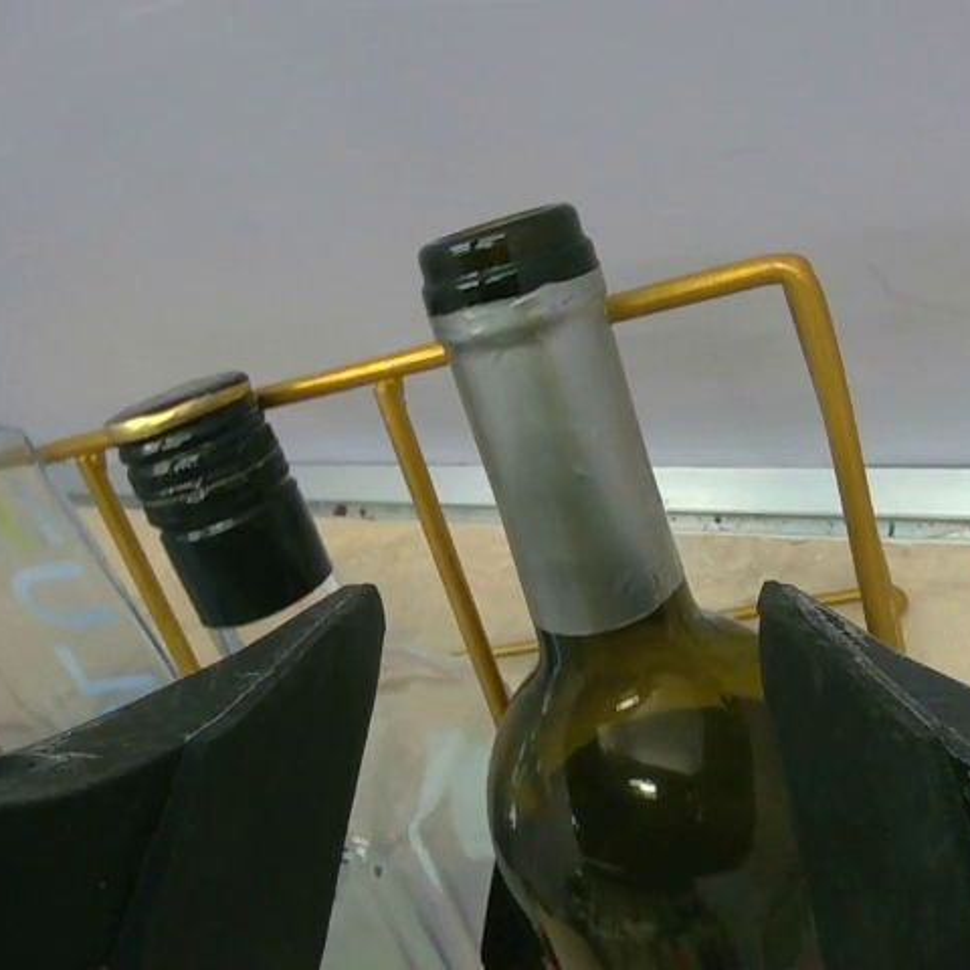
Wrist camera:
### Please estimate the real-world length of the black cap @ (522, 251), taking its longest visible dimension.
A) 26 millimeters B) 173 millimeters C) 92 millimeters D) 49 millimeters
A) 26 millimeters

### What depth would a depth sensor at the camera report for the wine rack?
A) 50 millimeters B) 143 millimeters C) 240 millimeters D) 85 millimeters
B) 143 millimeters

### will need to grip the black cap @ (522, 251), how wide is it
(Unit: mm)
12 millimeters

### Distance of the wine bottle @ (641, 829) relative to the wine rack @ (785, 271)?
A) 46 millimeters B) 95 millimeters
B) 95 millimeters

